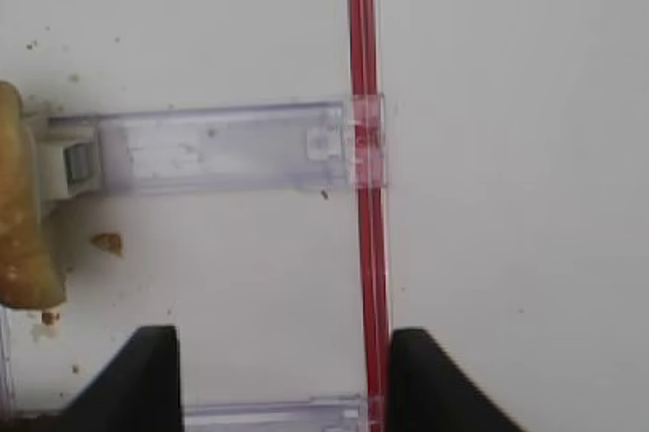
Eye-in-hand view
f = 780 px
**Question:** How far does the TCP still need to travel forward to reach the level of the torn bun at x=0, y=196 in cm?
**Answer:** 12.9cm

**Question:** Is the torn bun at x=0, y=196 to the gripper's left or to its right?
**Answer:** Left

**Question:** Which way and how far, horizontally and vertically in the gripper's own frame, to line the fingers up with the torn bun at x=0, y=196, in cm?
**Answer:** Left: 8.8cm; down: 2.3cm

